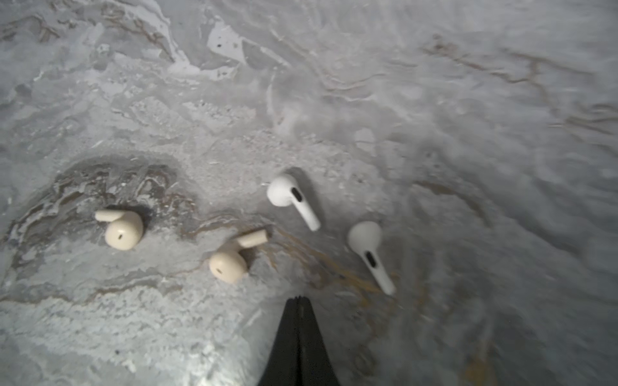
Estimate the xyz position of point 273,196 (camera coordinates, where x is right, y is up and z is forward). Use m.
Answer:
(-0.013, -0.004, 0.111)

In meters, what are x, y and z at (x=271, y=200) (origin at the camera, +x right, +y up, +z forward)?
(-0.014, -0.006, 0.112)

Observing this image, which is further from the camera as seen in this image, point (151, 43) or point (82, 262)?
point (151, 43)

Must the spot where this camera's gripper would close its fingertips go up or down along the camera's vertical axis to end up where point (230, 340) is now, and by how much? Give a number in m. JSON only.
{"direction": "down", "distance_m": 0.021}

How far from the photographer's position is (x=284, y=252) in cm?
11.3

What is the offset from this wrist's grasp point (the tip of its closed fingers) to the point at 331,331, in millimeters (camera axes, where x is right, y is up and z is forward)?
(17, -15, 9)

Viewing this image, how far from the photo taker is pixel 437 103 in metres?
0.122

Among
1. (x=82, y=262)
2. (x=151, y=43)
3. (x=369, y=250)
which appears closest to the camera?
(x=369, y=250)

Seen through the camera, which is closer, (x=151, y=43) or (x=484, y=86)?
(x=484, y=86)

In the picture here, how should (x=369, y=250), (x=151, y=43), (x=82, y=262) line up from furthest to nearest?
(x=151, y=43) > (x=82, y=262) > (x=369, y=250)

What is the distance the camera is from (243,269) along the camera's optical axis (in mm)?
105

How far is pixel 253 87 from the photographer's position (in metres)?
0.134

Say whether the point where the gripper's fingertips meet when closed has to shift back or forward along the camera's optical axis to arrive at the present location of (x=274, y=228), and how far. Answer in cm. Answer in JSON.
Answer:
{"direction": "forward", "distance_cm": 2.1}

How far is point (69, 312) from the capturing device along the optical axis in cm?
11.6

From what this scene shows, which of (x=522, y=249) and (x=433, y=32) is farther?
(x=433, y=32)

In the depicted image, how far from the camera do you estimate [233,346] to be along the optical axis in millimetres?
106

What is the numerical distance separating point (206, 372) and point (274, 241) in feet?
0.218

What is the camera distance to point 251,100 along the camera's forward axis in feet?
0.434

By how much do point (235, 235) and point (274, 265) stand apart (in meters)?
0.026

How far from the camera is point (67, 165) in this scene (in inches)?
5.28

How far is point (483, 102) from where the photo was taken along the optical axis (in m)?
0.120

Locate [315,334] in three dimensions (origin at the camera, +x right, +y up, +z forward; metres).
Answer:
(0.006, -0.045, 0.071)

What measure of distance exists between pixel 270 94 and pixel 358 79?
54 millimetres

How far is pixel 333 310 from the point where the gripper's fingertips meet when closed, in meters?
0.022

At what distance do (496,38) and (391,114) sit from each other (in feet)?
0.252

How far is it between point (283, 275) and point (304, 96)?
0.096m
